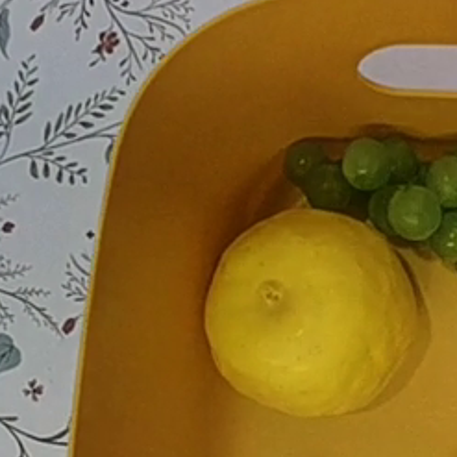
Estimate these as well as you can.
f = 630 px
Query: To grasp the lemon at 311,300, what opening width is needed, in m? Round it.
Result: 0.07
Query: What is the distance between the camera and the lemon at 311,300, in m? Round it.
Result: 0.19
